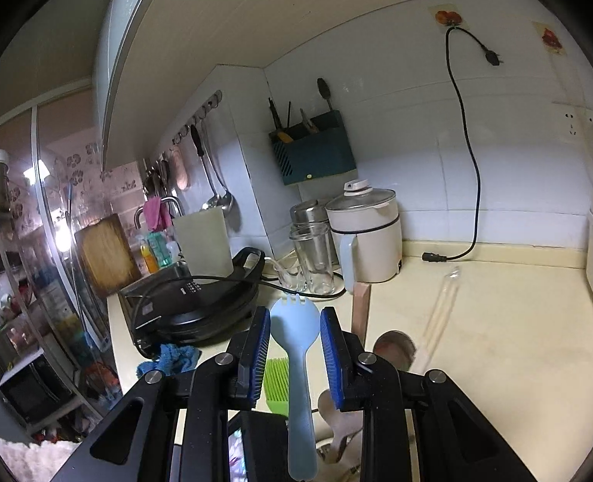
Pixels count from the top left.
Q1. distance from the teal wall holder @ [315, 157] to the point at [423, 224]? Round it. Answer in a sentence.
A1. That's roughly 32 cm.

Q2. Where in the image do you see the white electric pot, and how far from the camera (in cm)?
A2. [369, 242], 47 cm

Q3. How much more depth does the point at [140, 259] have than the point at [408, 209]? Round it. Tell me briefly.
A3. 62 cm, approximately.

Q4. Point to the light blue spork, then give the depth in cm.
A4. [300, 377], 10 cm

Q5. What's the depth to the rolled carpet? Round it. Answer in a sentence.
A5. This photo doesn't show any rolled carpet.

